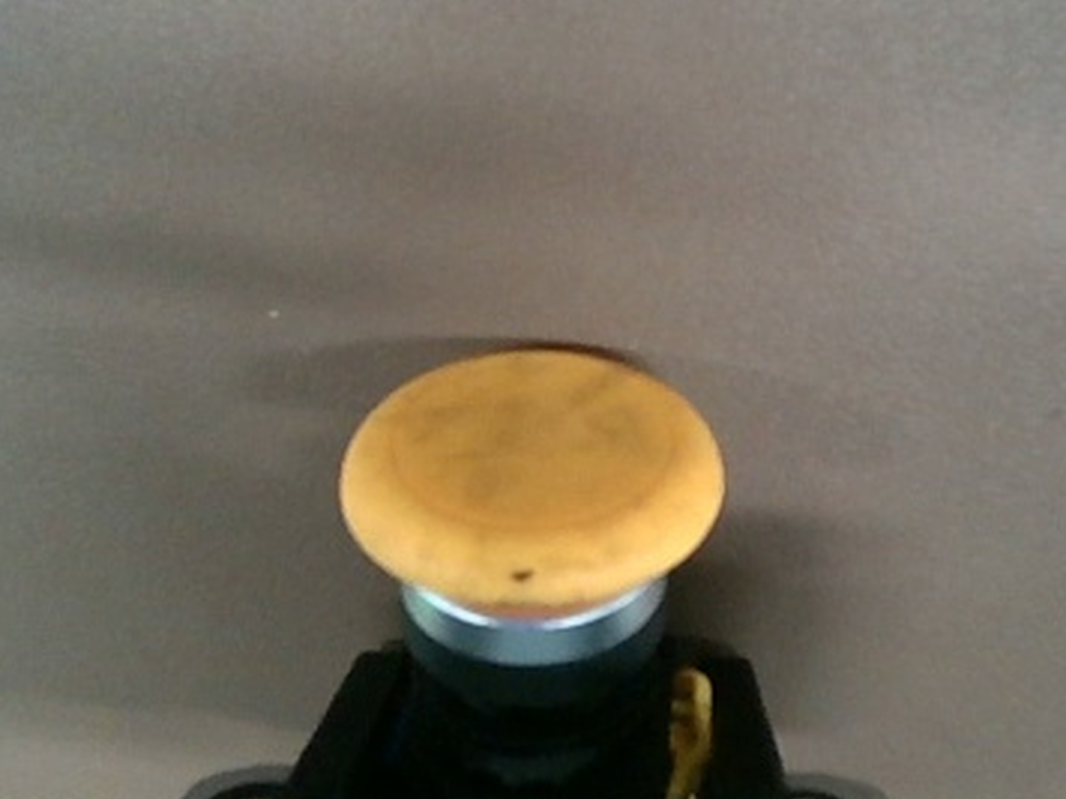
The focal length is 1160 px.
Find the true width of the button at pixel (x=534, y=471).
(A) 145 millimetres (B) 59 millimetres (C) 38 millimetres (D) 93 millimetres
C
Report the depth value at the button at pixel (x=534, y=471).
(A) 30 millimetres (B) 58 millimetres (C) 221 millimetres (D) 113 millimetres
D
